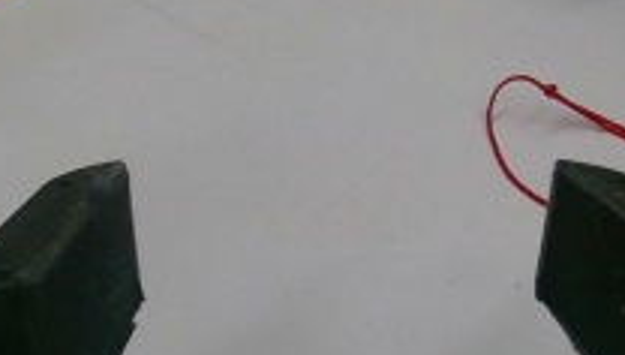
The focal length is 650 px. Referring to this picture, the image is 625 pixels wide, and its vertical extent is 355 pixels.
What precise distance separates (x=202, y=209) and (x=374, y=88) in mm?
82

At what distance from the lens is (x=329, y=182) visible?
0.22m

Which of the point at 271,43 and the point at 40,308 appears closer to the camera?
the point at 40,308

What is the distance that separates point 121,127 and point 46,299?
20.3 centimetres

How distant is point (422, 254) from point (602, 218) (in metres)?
0.10

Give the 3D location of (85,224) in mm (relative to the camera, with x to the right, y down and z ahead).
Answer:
(-31, 6, 89)

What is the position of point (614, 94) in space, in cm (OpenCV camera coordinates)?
(10.4, -2.8, 22.9)

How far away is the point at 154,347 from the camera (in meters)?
0.18

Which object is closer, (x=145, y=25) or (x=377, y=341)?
(x=377, y=341)

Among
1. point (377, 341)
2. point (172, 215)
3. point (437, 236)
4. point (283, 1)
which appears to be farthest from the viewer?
point (283, 1)

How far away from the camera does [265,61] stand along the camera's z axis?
285 mm

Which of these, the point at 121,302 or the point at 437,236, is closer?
the point at 121,302

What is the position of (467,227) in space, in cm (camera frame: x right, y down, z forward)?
(4.7, 1.5, 19.7)

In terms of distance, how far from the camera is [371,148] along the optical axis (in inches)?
9.11

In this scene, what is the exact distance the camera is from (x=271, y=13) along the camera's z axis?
0.31 m

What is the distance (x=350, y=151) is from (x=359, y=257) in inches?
1.93

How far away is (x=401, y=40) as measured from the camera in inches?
10.92

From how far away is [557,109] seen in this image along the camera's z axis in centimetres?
22.8

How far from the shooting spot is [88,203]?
93 mm

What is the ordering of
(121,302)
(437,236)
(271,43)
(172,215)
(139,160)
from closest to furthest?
(121,302)
(437,236)
(172,215)
(139,160)
(271,43)

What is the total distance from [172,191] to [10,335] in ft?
0.54

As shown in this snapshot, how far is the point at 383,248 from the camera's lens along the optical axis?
0.20 m
